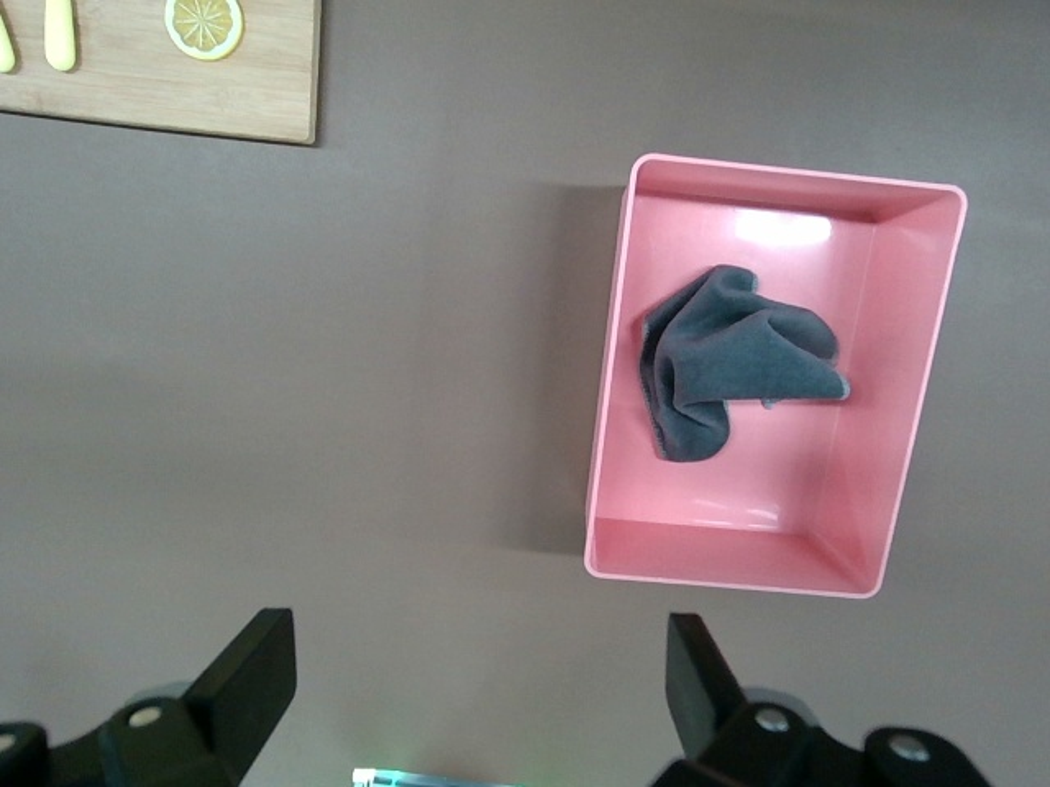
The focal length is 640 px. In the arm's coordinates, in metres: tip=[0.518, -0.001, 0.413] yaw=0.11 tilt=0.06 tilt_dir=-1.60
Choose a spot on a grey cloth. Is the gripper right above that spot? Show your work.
Grey cloth: at (719, 343)
Spot straight below the gripper: (516, 381)
Error right in the picture: about 0.163 m
Error up in the picture: about 0.037 m
Picture right, in the arm's axes = (cos(yaw), sin(yaw)) = (cos(0.11), sin(0.11)) = (0.994, 0.110)
Picture up, in the arm's axes = (-sin(yaw), cos(yaw)) = (-0.110, 0.994)
Move = error right * picture right + error up * picture up = 0.163 * (0.994, 0.110) + 0.037 * (-0.110, 0.994) = (0.158, 0.055) m
Target = tip + move = (0.518, -0.001) + (0.158, 0.055) = (0.676, 0.054) m
Distance to move = sqrt(0.158^2 + 0.055^2) = 0.167 m
Lined up (within 0.02 m)? 0.167 >= 0.02, so no
